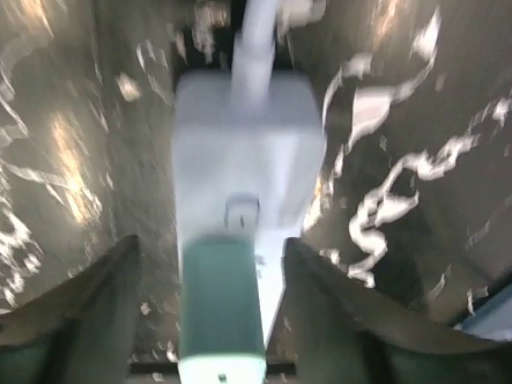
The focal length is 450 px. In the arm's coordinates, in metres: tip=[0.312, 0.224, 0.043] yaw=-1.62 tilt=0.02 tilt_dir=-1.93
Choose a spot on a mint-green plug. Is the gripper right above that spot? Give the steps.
Mint-green plug: pixel (221, 326)
Going straight down, the gripper lands at: (211, 245)
Offset right in the picture ≈ 0.002 m
Offset up in the picture ≈ -0.003 m
Picture right, in the arm's axes = (cos(yaw), sin(yaw)) = (cos(-1.62), sin(-1.62)) = (-0.049, -0.999)
Picture up, in the arm's axes = (-sin(yaw), cos(yaw)) = (0.999, -0.049)
Move = offset right · picture right + offset up · picture up = 0.002 · (-0.049, -0.999) + (-0.003) · (0.999, -0.049) = (-0.003, -0.002) m
New position = tip + move = (0.312, 0.224) + (-0.003, -0.002) = (0.309, 0.222) m
Distance to move = √((-0.003)² + (-0.002)²) = 0.004 m
Lined up (within 0.02 m)? 0.004 < 0.02, so yes
